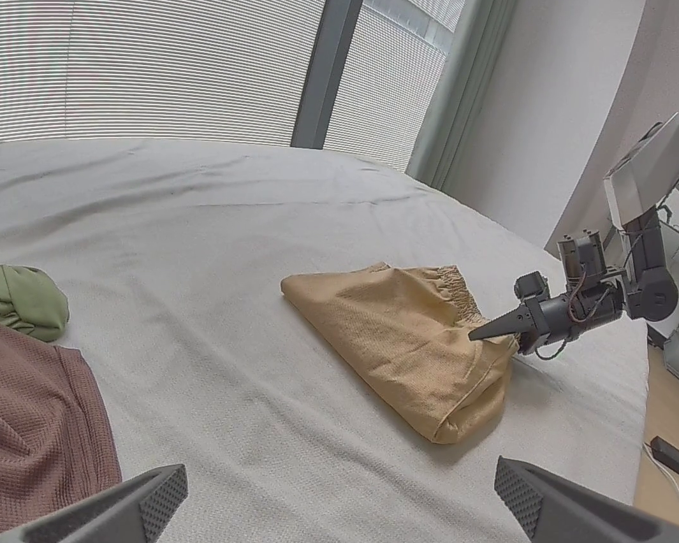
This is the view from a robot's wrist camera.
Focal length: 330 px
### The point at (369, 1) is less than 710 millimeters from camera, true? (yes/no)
no

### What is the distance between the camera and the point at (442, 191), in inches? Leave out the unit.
83.3

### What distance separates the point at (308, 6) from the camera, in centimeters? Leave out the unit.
123.7

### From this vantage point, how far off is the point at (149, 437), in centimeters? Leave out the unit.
20.9

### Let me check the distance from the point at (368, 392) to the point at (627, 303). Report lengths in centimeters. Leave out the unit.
33.6

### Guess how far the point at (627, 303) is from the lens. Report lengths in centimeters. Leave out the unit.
32.5

